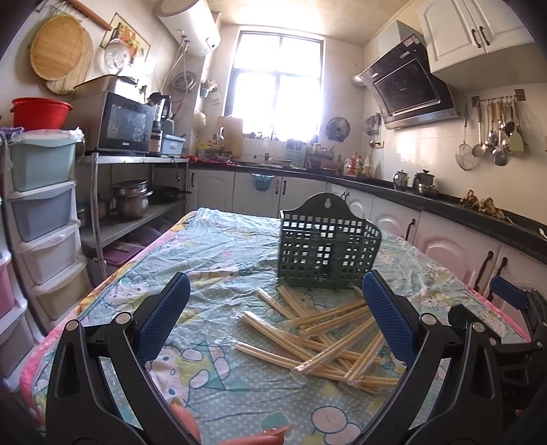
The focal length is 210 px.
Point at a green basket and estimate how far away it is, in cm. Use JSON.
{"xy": [327, 248], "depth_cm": 34.4}
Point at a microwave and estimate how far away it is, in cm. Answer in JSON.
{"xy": [115, 124], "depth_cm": 66.6}
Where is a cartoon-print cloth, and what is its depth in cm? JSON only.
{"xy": [236, 394], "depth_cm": 14.5}
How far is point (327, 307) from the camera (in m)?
0.303
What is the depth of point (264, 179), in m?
1.690
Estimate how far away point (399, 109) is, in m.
1.345
